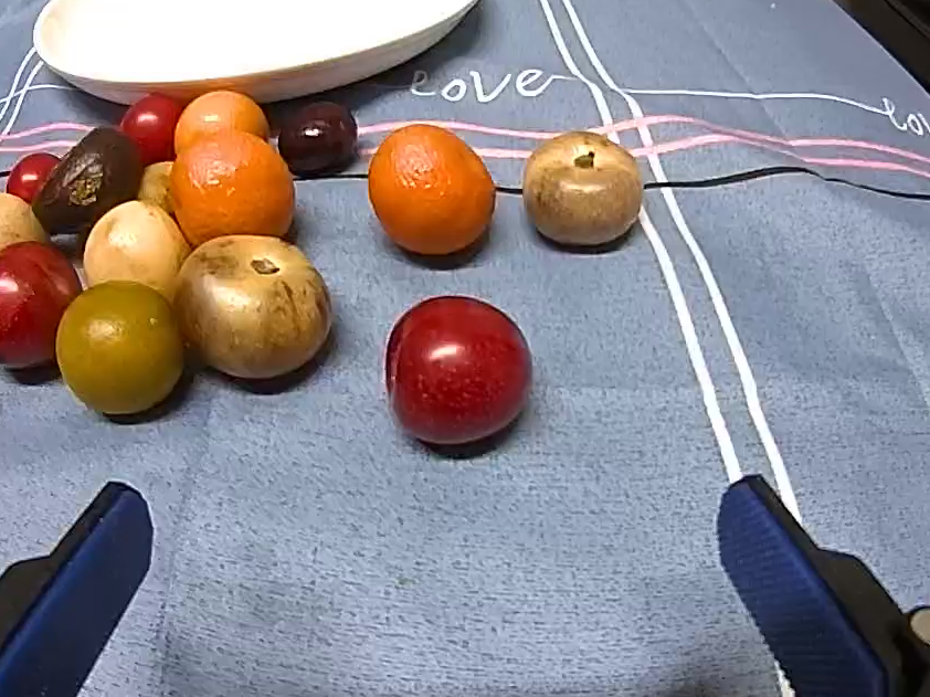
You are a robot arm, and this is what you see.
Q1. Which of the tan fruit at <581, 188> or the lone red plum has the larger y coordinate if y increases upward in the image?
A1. the tan fruit

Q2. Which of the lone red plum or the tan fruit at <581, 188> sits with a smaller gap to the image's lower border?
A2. the lone red plum

